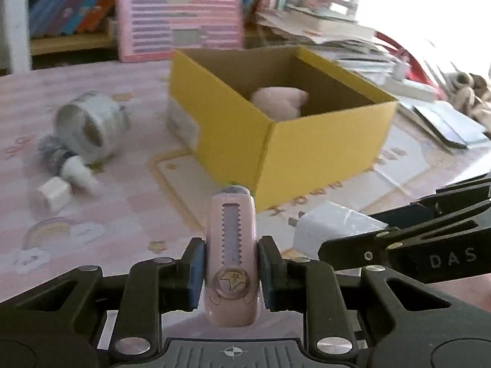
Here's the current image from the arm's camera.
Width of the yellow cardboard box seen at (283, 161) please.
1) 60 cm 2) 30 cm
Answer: 2
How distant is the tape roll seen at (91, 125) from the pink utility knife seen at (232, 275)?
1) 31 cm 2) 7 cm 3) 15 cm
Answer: 1
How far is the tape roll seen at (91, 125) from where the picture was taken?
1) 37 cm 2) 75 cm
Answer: 1
